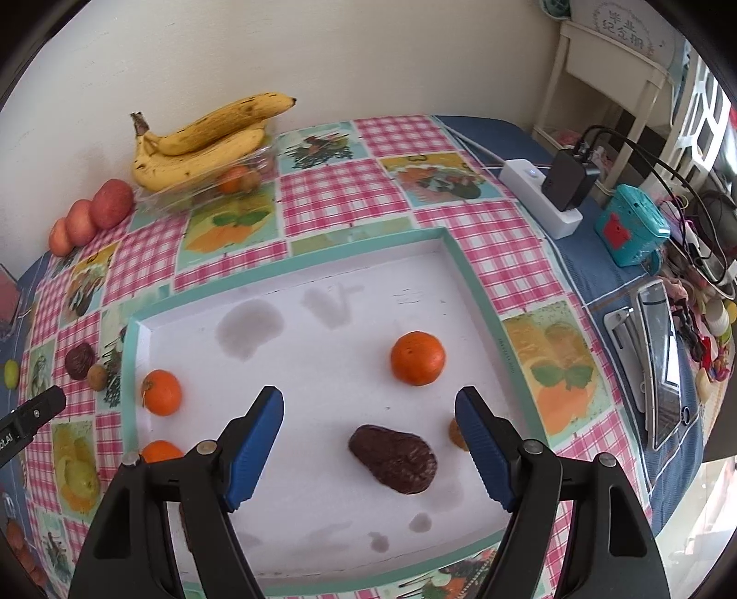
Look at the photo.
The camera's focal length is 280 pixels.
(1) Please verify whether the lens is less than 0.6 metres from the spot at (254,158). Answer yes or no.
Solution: yes
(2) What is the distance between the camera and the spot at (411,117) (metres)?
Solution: Roughly 0.372 metres from the viewpoint.
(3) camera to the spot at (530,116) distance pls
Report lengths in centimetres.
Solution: About 40.6 centimetres from the camera.
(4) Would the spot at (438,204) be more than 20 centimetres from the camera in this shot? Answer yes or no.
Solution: yes
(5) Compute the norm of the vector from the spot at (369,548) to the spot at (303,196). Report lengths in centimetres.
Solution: ~31.8 centimetres
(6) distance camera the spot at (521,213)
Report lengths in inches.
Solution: Somewhere near 10.4 inches.
